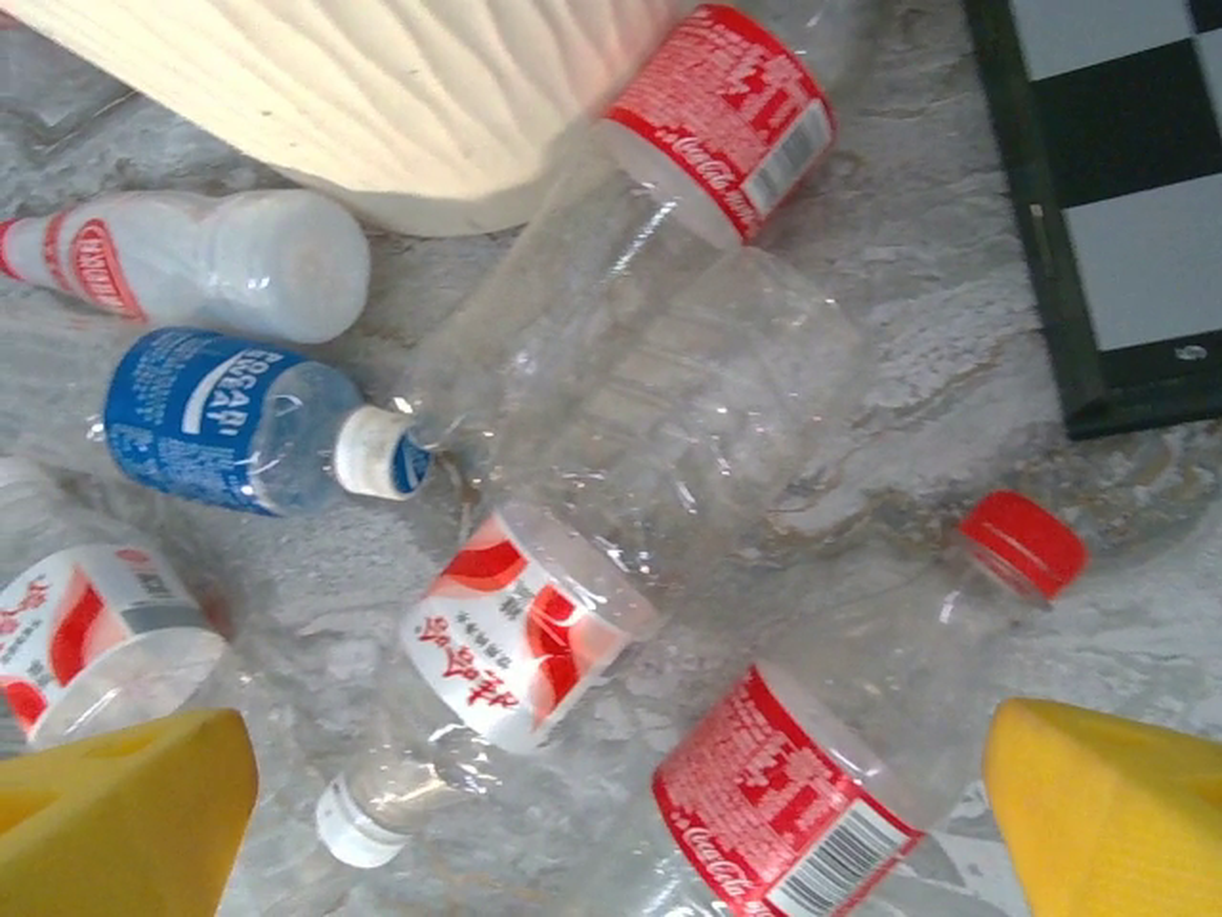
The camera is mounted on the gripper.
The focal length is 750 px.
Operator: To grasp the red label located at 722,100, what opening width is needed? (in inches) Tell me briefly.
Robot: Close to 2.3 inches.
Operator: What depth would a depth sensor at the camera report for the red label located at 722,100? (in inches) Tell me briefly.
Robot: 8.4 inches, roughly.
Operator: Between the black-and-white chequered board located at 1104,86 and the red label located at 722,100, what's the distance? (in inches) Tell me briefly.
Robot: About 4.1 inches.
